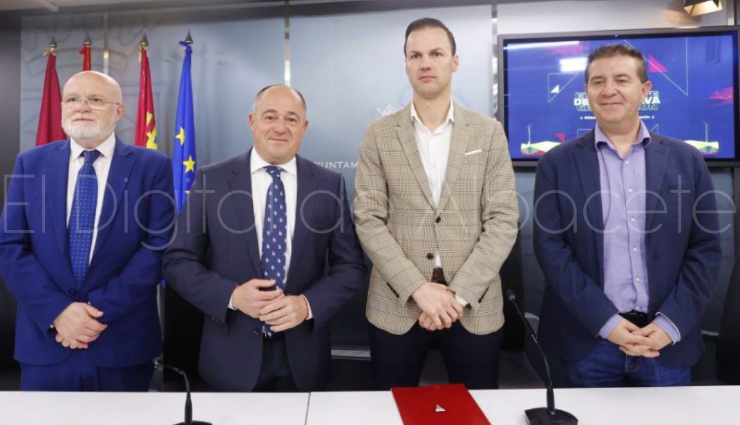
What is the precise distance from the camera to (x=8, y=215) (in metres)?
2.04

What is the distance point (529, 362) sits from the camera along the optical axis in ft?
10.5

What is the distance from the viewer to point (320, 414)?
137 centimetres

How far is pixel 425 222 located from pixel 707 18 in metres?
3.41

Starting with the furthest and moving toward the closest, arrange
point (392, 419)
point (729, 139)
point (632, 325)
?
point (729, 139) > point (632, 325) > point (392, 419)

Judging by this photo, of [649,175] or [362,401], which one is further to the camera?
[649,175]

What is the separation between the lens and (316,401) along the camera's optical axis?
1463 millimetres

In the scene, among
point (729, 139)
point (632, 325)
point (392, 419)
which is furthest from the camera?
point (729, 139)

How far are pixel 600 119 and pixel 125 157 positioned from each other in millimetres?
2019

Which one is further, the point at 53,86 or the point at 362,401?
the point at 53,86

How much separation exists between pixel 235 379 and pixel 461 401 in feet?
3.00

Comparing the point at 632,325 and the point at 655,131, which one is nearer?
the point at 632,325

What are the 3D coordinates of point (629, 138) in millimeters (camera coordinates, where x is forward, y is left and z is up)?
(1983, -1061, 303)

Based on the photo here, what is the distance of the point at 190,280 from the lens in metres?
1.89

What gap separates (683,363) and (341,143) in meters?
2.94

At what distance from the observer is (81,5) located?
13.9 feet

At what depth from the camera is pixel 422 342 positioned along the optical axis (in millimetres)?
1975

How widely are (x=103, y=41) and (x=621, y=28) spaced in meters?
4.42

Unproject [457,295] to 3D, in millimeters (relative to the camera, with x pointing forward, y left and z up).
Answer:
(1843, -332, -317)

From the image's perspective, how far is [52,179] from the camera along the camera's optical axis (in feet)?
6.69

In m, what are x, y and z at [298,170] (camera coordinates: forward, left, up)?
(2.07, 0.30, 0.18)

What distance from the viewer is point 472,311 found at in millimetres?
1920

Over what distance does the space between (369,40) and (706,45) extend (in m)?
2.59
